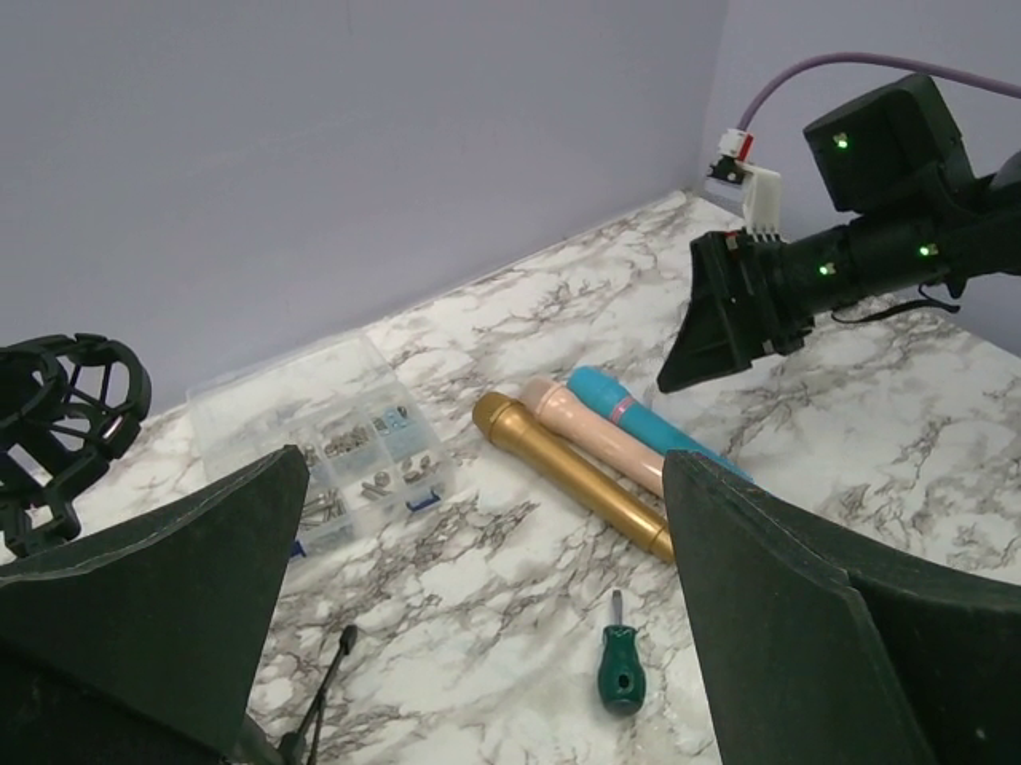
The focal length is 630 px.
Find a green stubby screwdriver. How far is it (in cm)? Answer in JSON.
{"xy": [622, 676], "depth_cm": 43.0}
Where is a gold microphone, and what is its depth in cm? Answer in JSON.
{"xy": [501, 415], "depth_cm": 59.4}
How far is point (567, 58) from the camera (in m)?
0.729
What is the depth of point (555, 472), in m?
0.565
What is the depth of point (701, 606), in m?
0.121
